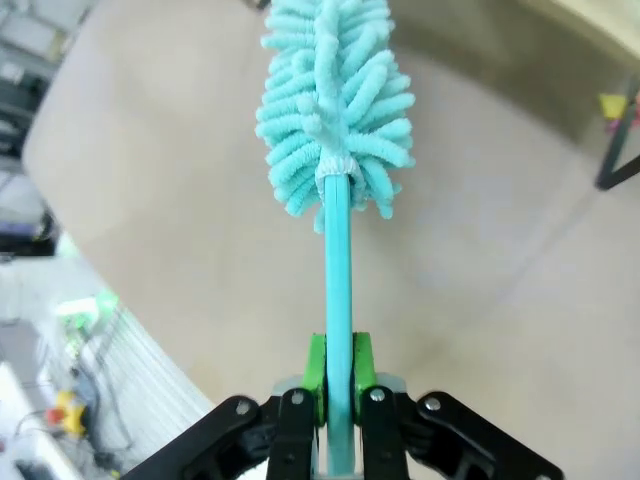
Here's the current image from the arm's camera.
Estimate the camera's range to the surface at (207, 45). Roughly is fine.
Around 37 cm.

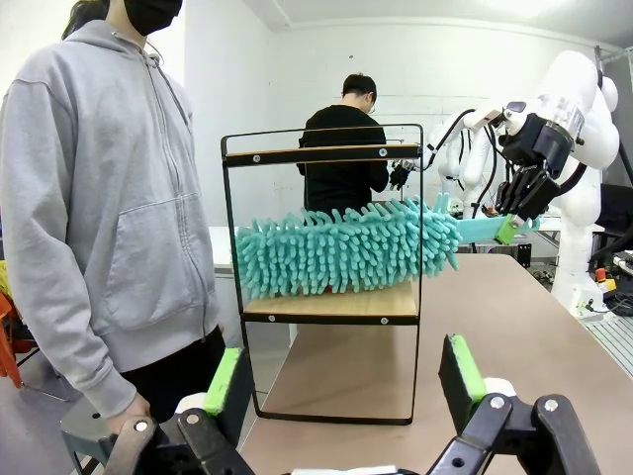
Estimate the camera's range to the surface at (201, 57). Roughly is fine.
Around 201 cm.

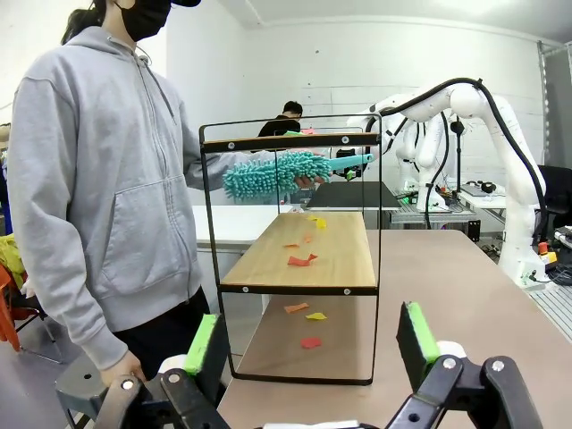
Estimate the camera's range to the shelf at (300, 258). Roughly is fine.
Around 47 cm.

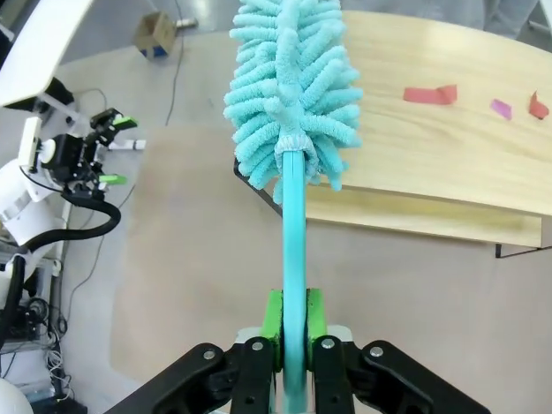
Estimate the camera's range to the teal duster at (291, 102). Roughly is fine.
Around 13 cm.

